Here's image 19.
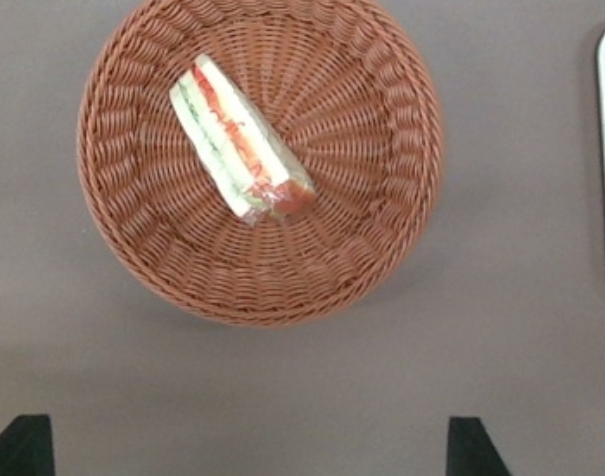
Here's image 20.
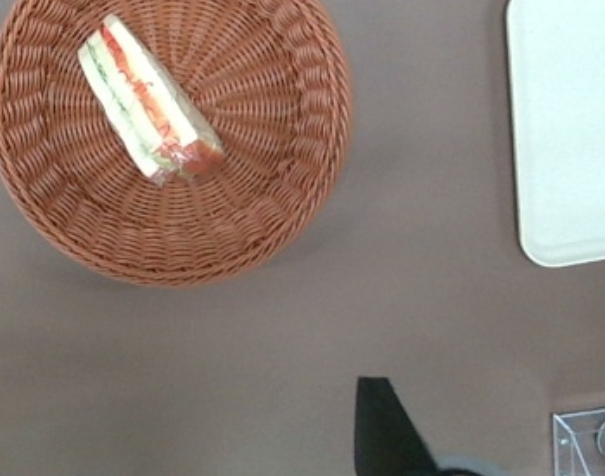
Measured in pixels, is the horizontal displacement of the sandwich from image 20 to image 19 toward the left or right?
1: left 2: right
2

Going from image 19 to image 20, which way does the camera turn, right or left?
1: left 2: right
2

